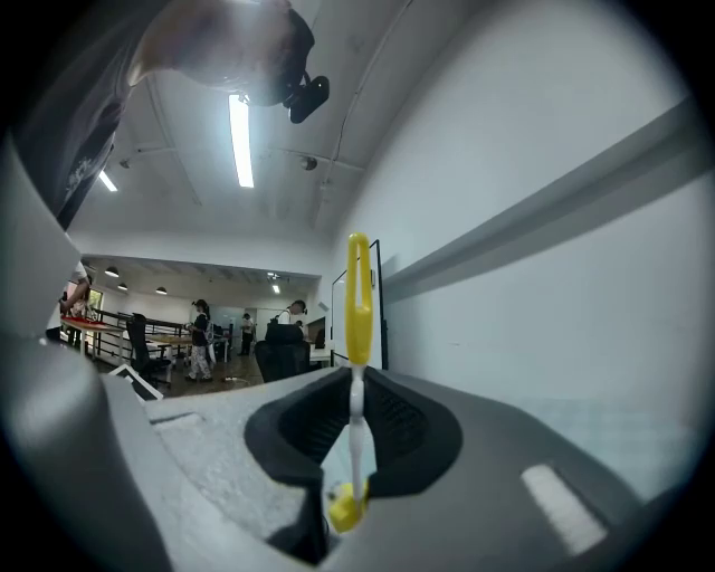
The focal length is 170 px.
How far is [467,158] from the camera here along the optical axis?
2.241 feet

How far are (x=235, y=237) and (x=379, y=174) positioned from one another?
2.888 meters

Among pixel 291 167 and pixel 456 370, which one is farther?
pixel 291 167

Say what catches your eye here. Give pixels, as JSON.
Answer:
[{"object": "yellow sponge-headed brush", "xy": [359, 301]}]

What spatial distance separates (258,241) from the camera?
2.996 m

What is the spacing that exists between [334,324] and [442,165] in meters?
1.987

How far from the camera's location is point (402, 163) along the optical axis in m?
1.271

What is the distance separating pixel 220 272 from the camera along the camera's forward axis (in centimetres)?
479.8

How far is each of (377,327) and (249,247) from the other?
9.924 feet

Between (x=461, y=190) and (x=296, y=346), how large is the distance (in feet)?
5.741

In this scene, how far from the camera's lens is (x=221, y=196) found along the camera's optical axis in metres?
2.523

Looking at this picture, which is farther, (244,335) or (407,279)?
(244,335)

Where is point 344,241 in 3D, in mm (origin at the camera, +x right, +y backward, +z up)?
(-189, -2664, 732)

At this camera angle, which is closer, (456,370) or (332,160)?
(456,370)

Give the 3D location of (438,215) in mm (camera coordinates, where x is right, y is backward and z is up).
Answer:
(488, -901, 429)

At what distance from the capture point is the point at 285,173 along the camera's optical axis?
2.254 metres

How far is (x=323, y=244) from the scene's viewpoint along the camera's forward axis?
350.0 cm

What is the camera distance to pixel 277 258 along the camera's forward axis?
3086mm
